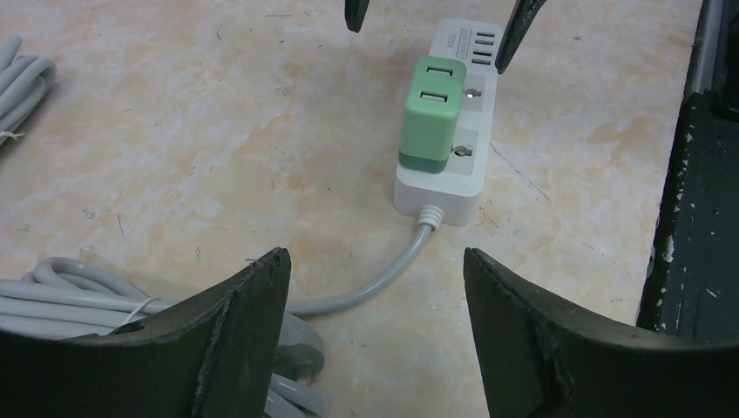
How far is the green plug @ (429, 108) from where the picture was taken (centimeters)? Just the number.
17.1

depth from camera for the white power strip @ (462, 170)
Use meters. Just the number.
0.209

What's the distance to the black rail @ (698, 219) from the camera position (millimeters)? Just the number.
222

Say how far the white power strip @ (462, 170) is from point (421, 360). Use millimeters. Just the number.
103

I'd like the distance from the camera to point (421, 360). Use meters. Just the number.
0.187

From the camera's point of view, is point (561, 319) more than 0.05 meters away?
yes

